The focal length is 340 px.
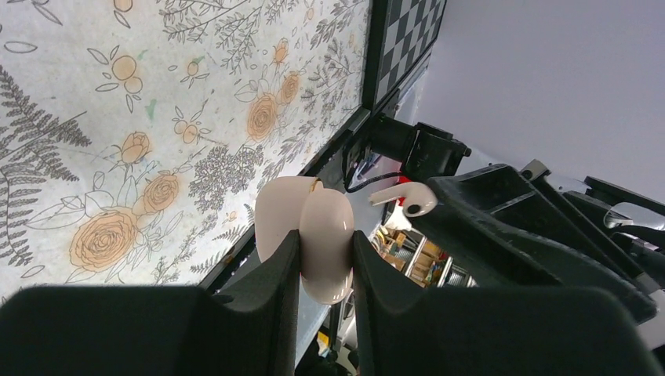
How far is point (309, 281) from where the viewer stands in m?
0.14

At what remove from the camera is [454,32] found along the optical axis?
696mm

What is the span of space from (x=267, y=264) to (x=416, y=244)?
4533 millimetres

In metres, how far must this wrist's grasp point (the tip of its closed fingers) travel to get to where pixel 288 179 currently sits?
0.03

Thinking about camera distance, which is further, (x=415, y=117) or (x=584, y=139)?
(x=415, y=117)

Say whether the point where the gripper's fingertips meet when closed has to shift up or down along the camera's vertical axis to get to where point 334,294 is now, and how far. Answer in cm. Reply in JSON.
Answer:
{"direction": "down", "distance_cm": 2.5}

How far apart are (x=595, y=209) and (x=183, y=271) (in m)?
0.34

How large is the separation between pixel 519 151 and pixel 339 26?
25.38 inches

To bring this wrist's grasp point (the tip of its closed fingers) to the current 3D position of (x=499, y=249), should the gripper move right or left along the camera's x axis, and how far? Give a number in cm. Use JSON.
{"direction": "right", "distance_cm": 8.6}

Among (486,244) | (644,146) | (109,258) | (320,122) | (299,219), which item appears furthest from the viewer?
(644,146)

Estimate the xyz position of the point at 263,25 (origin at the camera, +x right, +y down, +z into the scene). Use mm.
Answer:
(-51, -120, 241)

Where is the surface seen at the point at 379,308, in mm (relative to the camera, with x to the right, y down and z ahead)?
(9, 24, 68)

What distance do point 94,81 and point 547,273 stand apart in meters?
0.24

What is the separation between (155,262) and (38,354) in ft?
0.77

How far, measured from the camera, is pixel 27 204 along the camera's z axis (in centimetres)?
15.0

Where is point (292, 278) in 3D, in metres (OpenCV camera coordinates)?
(-0.013, 0.026, 0.102)

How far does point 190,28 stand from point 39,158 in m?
0.10

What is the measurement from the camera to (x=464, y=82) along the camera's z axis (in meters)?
0.76

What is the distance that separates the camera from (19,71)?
0.13 m

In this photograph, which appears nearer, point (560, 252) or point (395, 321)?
point (395, 321)

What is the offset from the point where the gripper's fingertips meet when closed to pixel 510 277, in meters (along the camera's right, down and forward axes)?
(0.095, 0.027, 0.027)

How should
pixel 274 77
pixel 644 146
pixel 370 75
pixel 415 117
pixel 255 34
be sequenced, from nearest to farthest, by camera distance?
pixel 255 34
pixel 274 77
pixel 370 75
pixel 644 146
pixel 415 117

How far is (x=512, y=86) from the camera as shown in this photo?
713 millimetres

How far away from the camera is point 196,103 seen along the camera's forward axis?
8.46 inches

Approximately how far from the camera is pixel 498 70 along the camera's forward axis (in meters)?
0.70

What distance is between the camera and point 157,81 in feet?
0.60

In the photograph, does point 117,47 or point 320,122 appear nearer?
point 117,47
